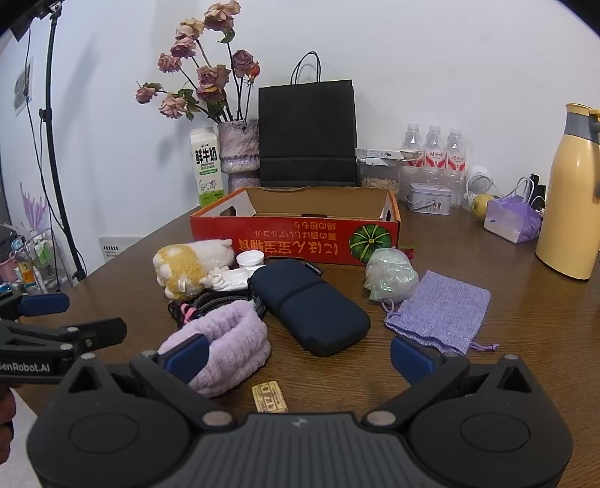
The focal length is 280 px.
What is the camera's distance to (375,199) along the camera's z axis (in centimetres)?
55.7

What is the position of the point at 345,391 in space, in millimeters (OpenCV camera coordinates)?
(36, 98, 210)

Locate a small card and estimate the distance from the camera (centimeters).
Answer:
(270,395), 19.8 centimeters

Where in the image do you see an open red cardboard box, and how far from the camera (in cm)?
(293, 240), 40.1 cm

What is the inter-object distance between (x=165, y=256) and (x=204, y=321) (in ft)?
0.56

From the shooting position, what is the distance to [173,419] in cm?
5.1

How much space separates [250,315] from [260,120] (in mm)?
603

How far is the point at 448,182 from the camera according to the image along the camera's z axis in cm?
64.8

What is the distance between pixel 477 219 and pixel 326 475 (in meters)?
0.69

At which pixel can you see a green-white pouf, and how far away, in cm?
[392, 273], 28.1 cm

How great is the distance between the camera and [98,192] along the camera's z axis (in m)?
1.01

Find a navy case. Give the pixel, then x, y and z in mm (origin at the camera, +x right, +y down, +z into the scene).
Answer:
(311, 304), at (9, 32, 267)

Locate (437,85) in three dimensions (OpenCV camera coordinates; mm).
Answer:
(372, -504, 570)

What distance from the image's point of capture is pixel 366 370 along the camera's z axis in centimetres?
22.8

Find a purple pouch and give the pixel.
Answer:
[441,315]

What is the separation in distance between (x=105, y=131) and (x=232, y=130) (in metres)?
0.72

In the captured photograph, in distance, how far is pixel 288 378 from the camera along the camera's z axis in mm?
226

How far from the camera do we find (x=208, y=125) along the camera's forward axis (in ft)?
2.55

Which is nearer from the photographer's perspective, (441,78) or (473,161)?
(441,78)

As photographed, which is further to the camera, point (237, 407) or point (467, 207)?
point (467, 207)

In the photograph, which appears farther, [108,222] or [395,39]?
[108,222]

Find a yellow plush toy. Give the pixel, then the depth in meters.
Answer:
[184,268], 0.308 meters

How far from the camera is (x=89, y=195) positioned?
1029 millimetres
